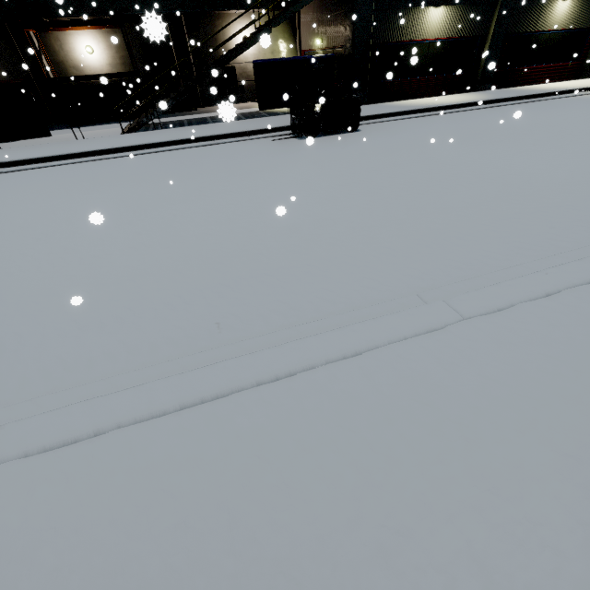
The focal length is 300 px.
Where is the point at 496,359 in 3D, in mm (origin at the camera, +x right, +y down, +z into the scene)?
(1774, 564, 2598)

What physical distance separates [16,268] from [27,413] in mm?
3457

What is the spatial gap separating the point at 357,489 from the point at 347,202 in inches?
213

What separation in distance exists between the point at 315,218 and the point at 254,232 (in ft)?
4.03

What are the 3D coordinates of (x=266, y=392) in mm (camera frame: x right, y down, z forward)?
(-236, 816, 2475)

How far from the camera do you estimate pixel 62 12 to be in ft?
25.6

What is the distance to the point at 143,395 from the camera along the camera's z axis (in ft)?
8.18

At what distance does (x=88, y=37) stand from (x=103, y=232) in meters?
19.0

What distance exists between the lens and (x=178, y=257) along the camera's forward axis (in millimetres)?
4816

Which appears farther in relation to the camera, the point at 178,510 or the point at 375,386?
the point at 375,386

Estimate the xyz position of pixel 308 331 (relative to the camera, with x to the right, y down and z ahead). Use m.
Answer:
(0.15, 0.40, 3.26)

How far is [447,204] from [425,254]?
211 centimetres

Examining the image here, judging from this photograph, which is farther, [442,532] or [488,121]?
[488,121]

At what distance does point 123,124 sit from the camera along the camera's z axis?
52.6ft

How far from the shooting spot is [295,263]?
4.47m

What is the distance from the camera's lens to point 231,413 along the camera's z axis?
236 cm

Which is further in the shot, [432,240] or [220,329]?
[432,240]

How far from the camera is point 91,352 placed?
332cm

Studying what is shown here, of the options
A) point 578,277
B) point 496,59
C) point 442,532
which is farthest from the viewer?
point 496,59

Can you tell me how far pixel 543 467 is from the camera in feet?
6.31

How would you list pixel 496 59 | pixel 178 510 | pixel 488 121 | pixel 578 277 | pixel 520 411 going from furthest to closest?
pixel 496 59 > pixel 488 121 > pixel 578 277 > pixel 520 411 > pixel 178 510

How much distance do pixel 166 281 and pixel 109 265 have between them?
4.08ft

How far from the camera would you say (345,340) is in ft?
9.26
